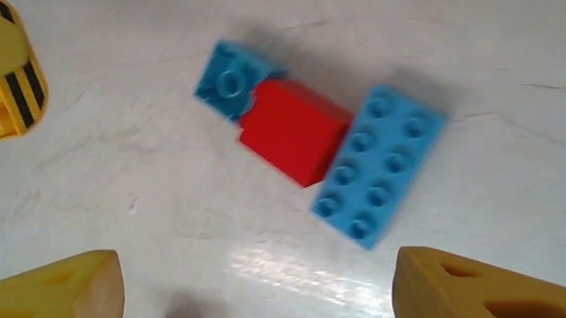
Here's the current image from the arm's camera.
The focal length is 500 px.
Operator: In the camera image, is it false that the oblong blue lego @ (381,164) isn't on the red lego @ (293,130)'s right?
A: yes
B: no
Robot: A
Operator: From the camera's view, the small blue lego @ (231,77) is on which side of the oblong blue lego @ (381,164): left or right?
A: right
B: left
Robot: B
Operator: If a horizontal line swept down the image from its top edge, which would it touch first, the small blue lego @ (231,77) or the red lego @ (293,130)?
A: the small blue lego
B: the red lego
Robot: A
